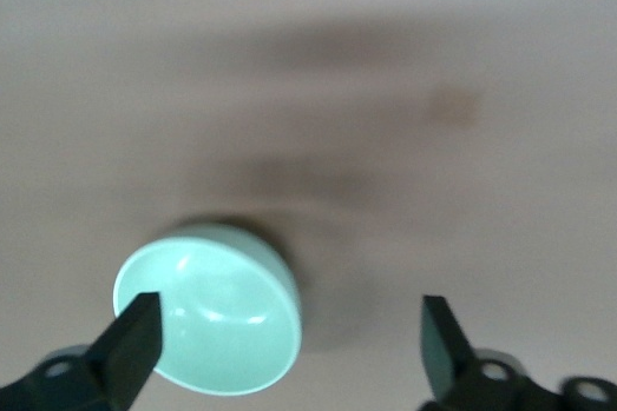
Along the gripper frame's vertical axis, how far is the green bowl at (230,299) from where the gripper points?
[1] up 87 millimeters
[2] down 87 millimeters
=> 2
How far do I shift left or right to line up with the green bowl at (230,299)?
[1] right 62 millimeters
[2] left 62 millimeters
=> 2
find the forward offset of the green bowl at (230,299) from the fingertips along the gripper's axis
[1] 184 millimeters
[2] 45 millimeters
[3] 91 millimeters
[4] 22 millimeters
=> 1
